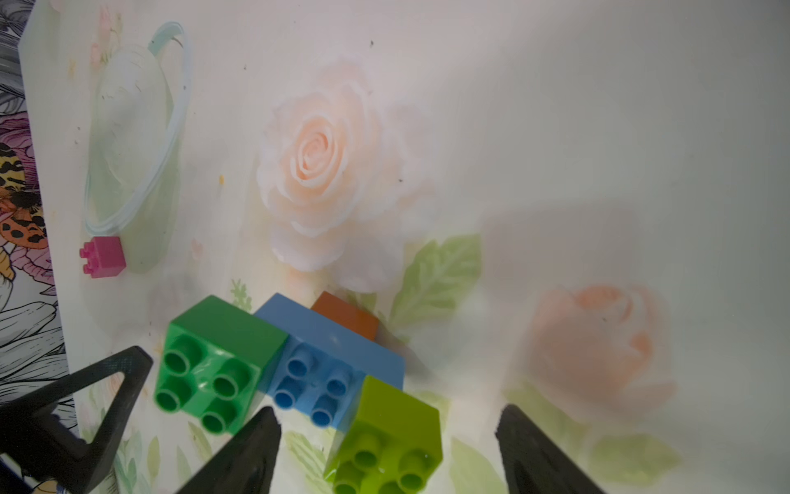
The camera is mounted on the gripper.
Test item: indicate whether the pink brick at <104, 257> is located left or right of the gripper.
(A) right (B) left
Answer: B
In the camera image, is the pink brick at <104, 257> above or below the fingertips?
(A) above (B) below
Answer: A
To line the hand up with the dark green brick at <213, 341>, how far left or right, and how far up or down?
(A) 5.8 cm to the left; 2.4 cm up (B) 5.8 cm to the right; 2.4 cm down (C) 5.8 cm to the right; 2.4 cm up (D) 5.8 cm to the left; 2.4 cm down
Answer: A
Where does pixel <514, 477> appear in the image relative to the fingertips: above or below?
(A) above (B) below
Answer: B
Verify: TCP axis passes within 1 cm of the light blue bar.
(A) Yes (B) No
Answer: B
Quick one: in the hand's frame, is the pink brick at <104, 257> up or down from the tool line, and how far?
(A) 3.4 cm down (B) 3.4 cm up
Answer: A
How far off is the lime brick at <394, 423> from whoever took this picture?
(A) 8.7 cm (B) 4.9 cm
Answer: A
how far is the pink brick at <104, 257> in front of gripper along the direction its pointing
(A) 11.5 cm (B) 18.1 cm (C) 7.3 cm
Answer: B
